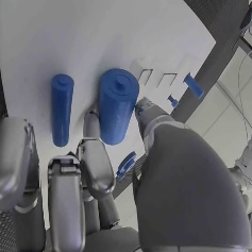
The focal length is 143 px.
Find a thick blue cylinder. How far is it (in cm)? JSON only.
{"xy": [116, 104], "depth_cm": 11.1}
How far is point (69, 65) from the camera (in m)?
0.088
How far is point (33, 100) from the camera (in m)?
0.084
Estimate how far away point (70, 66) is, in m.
0.089
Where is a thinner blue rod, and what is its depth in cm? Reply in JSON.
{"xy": [62, 109], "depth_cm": 8.7}
